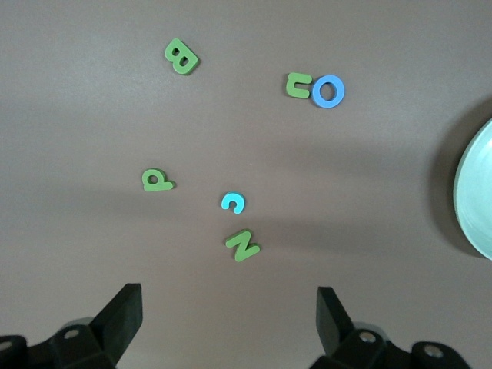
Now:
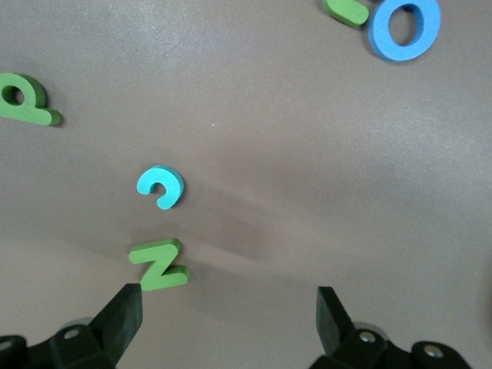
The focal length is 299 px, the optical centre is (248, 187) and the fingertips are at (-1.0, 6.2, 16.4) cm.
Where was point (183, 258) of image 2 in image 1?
[254, 238]
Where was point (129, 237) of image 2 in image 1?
[223, 234]
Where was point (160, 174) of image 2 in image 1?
[231, 196]
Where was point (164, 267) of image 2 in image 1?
[245, 245]
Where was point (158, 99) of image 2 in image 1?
[220, 159]
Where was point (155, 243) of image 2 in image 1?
[238, 233]
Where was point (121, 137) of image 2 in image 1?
[206, 183]
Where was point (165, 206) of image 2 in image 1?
[238, 212]
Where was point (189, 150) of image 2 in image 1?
[242, 180]
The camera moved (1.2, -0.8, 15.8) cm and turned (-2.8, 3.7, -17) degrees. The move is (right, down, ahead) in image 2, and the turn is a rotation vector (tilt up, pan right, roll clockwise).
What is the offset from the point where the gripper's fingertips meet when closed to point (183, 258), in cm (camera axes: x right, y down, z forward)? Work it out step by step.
Match in image 1: (254, 238)
Lens distortion: small
With the camera's turn undone = (254, 238) rotated by (2.8, -3.7, 17) degrees = (222, 220)
Shift in x = 222 − 183 = 39 px
Pixels from centre = 222 − 248 = -26 px
Depth = (focal length × move right − pixels from centre × move ahead) / shift = (299 × 1.2 − (-26) × 15.8) / 39 = (358.8 − (-410.8)) / 39 = 769.6 / 39 = 19.7 cm
Right of the camera = (x − centre x) × depth / focal length = (183 − 248) × 19.7 / 299 = -4.3 cm
Down from the camera = (y − centre y) × depth / focal length = (258 − 187) × 19.7 / 299 = 4.7 cm
From the fingertips = (right, down, depth) − fingertips = (-4.3, 4.7, 19.7) − (-1.0, 6.2, 16.4) = (-3.3, -1.5, 3.3) cm
Would the fingertips close on that exact spot? no
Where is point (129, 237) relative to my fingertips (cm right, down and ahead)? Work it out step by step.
Match in image 1: (223, 234)
Lens distortion: small
With the camera's turn undone = (223, 234) rotated by (2.8, -3.7, 17) degrees = (193, 207)
Shift in x = 193 − 129 = 64 px
Pixels from centre = 193 − 248 = -55 px
Depth = (focal length × move right − pixels from centre × move ahead) / shift = (299 × 1.2 − (-55) × 15.8) / 64 = (358.8 − (-869)) / 64 = 1227.8 / 64 = 19.2 cm
Right of the camera = (x − centre x) × depth / focal length = (129 − 248) × 19.2 / 299 = -7.6 cm
Down from the camera = (y − centre y) × depth / focal length = (237 − 187) × 19.2 / 299 = 3.2 cm
From the fingertips = (right, down, depth) − fingertips = (-7.6, 3.2, 19.2) − (-1.0, 6.2, 16.4) = (-6.6, -3.0, 2.8) cm
Would the fingertips close on that exact spot? no
